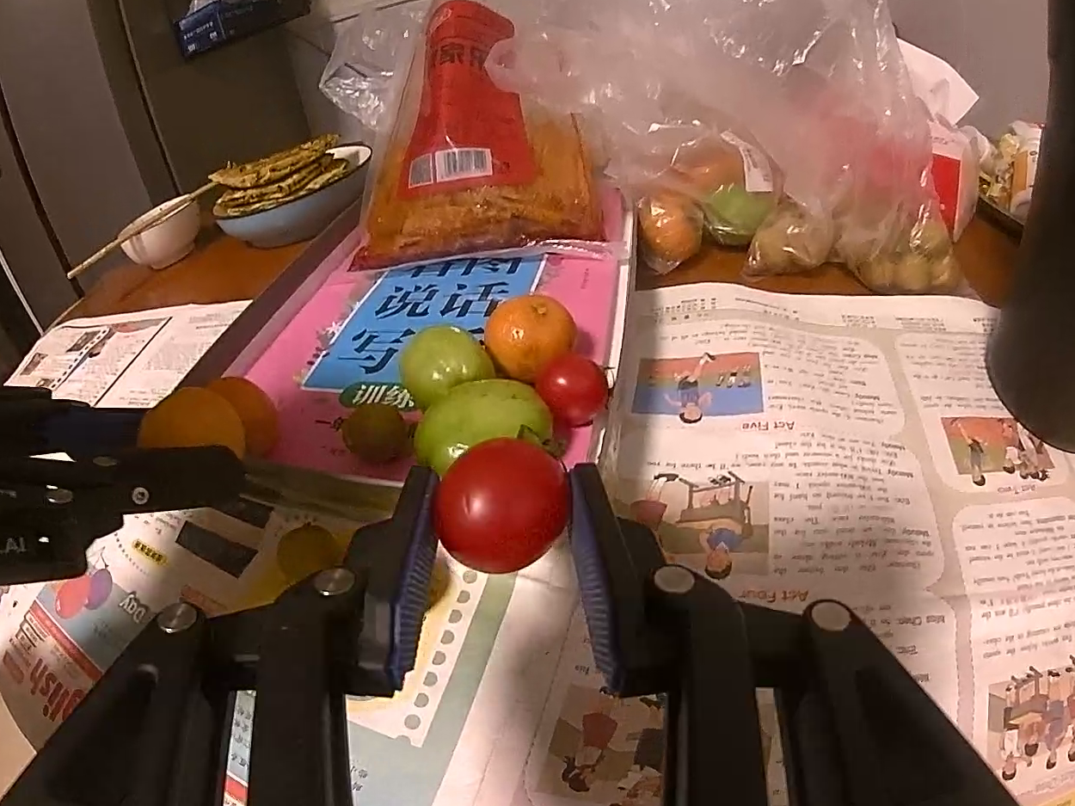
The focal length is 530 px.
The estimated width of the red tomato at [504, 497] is three centimetres.
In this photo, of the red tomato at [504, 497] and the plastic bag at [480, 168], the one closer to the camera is the red tomato.
